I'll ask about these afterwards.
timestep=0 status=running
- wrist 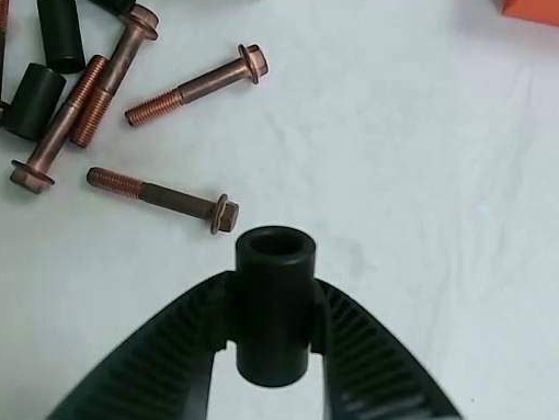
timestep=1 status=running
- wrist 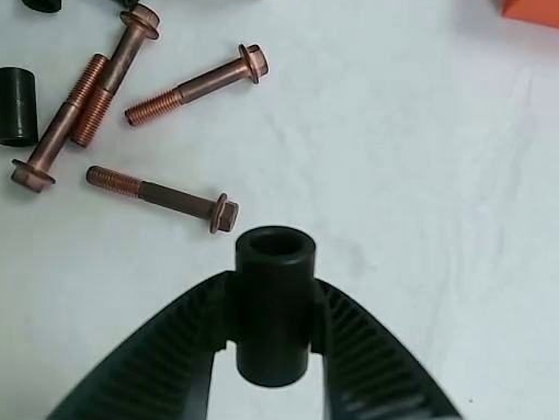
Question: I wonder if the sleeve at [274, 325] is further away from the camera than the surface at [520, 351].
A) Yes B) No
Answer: B)

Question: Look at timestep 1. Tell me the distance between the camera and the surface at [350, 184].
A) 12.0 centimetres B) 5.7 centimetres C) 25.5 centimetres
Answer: C)

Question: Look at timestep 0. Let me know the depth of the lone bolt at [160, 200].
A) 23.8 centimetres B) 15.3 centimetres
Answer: A)

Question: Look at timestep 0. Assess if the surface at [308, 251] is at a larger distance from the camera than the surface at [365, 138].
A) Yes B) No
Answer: B)

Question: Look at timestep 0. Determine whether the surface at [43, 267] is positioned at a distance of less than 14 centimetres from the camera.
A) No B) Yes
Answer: A)

